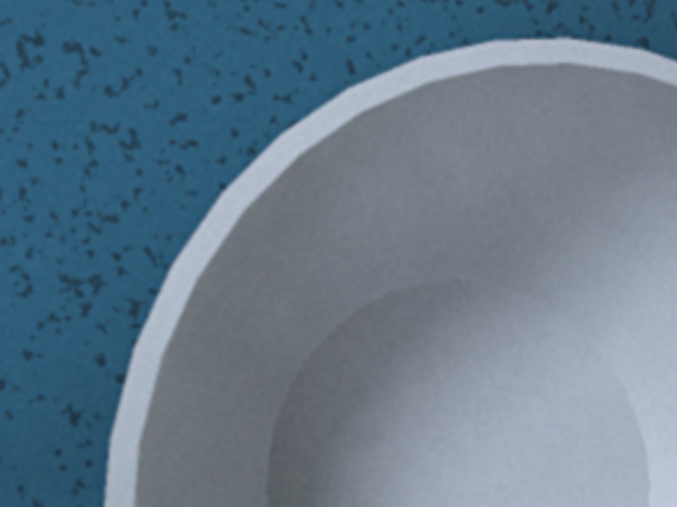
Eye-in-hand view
distance between the bowl near [531, 445] and point [143, 452]:
6.7 centimetres
distance camera to the bowl near [531, 445]:
15.6 centimetres
point [273, 324] observed depth:
14.0 centimetres
larger camera distance point [522, 433] or point [312, 219]:
point [522, 433]
